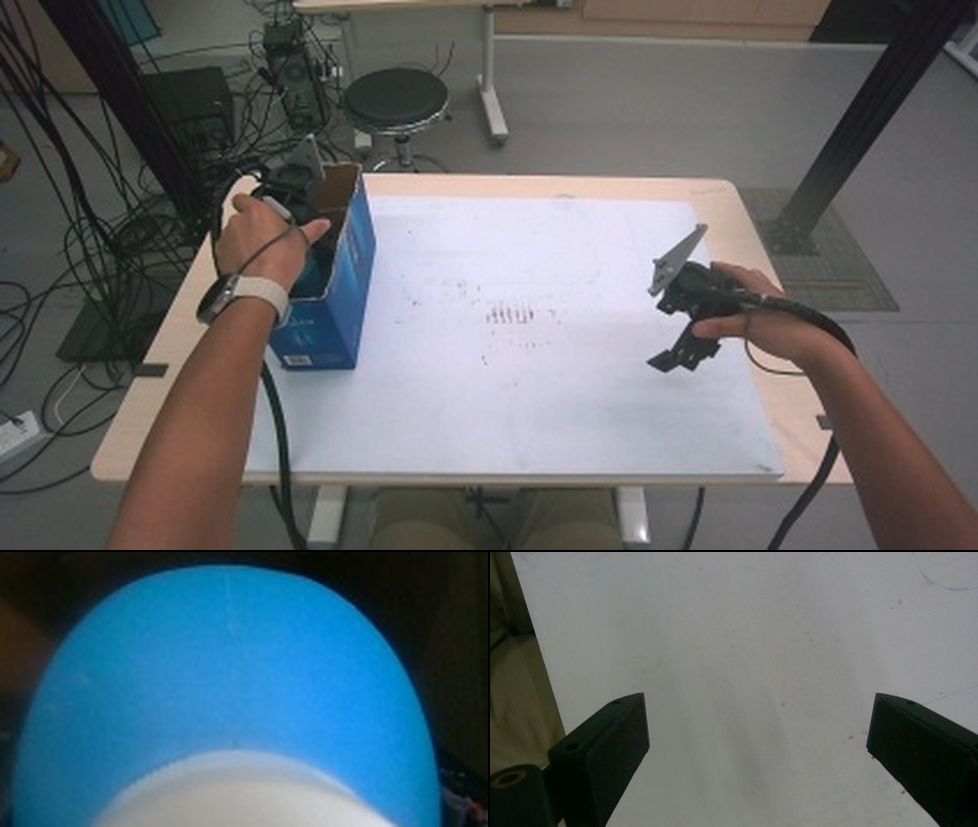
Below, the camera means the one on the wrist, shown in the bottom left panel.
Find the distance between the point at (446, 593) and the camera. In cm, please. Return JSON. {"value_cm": 11.2}
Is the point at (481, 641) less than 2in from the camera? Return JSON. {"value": false}
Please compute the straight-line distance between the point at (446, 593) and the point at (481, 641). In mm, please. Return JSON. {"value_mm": 13}
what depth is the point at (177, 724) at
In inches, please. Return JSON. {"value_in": 2.8}
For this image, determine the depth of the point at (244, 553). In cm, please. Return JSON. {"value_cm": 23.2}
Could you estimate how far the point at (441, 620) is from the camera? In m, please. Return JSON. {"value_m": 0.114}
